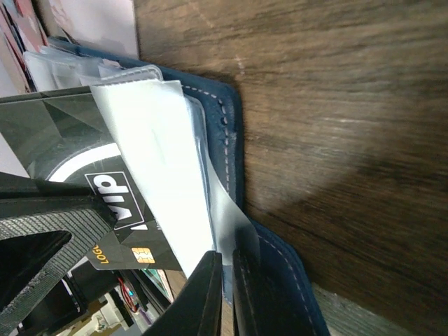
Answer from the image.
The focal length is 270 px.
wrist-cam end effector alignment to the dark blue wallet-like card holder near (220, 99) - Left: 0.00 metres, up: 0.06 metres
depth at the dark blue wallet-like card holder - 0.07 metres
